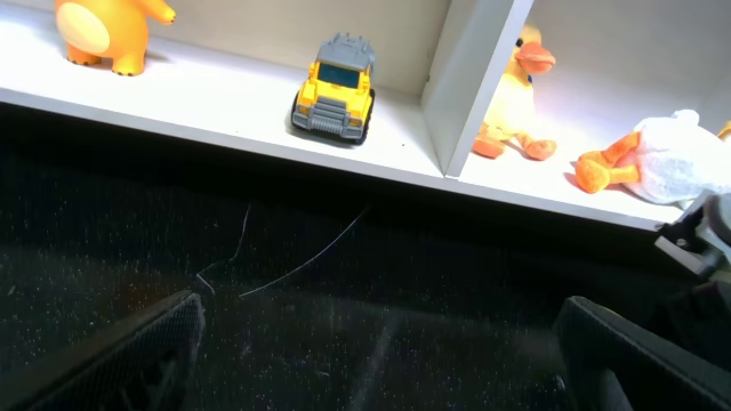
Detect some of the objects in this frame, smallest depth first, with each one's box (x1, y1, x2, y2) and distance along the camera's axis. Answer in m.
1. yellow toy truck: [291, 33, 375, 145], 0.279 m
2. orange toy figure: [55, 0, 176, 76], 0.292 m
3. white plush toy: [576, 110, 731, 207], 0.321 m
4. yellow plush duck: [473, 25, 556, 160], 0.354 m

